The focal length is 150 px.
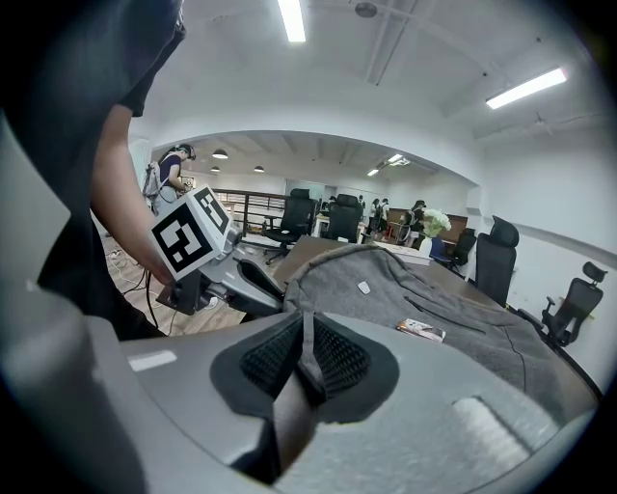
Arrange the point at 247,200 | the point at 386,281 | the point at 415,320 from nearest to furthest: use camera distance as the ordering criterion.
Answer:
the point at 415,320 → the point at 386,281 → the point at 247,200

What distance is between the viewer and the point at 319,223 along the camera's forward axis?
2.266 metres

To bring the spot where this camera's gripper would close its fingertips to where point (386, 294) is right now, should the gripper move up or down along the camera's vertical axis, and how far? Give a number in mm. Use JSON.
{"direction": "down", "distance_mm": 49}

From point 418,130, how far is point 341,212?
214.7cm

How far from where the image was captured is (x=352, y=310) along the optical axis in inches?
8.37

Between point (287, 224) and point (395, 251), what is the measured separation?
70.07 inches

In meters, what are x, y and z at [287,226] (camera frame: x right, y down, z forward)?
(-0.321, -0.234, 2.219)

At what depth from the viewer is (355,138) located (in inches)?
78.36

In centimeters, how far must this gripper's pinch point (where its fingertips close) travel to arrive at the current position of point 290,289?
9.4

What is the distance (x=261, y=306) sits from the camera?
0.169 m

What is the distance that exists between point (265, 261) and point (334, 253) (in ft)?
6.228

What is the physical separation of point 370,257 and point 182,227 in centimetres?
33.4

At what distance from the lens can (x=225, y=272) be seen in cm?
15.2

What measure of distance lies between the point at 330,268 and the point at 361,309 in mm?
87

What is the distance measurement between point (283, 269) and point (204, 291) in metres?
0.262

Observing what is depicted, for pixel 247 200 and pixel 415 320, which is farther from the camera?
pixel 247 200

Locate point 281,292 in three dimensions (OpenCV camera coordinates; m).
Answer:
(-0.041, 0.079, 0.214)

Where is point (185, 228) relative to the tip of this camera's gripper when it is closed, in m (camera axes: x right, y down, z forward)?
(-0.104, -0.065, 0.001)

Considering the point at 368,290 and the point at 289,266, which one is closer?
the point at 368,290

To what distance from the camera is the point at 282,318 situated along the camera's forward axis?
0.299ft

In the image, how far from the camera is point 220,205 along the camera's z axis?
0.538ft

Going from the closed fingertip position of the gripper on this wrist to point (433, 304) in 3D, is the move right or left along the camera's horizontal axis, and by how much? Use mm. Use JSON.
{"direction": "right", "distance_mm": 251}

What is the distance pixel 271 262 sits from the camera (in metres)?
2.039

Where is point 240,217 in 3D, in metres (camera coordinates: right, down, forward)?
(-1.367, -0.480, 2.749)

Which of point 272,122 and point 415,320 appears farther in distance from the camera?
point 272,122

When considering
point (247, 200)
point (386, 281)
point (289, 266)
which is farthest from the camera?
point (247, 200)

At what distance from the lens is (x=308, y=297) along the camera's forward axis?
0.209 m
